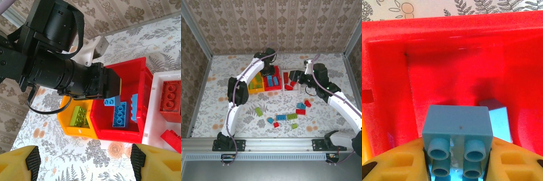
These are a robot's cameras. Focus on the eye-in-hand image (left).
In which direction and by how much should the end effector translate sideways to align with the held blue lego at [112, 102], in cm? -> right 6.3
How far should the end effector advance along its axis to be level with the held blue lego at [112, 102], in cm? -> 22.2
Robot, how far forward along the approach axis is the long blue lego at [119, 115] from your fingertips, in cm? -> 24.4
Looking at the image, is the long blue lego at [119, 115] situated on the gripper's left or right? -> right
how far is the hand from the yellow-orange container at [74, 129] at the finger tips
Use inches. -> 13.1
